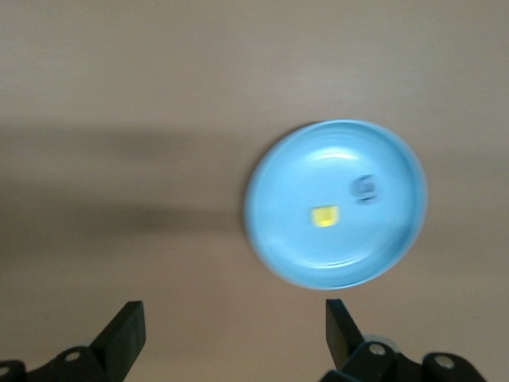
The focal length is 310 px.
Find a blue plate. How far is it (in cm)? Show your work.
Pixel: (335, 211)
Endpoints: (335, 120), (335, 288)
Size in pixels = 288 - 120 = 168 px
True size: about 19.4 cm
Depth = focal length * true size / size in pixels = 310 * 19.4 / 168 = 35.8 cm
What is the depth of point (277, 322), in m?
0.40
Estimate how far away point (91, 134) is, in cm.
32.6
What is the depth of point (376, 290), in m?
0.39
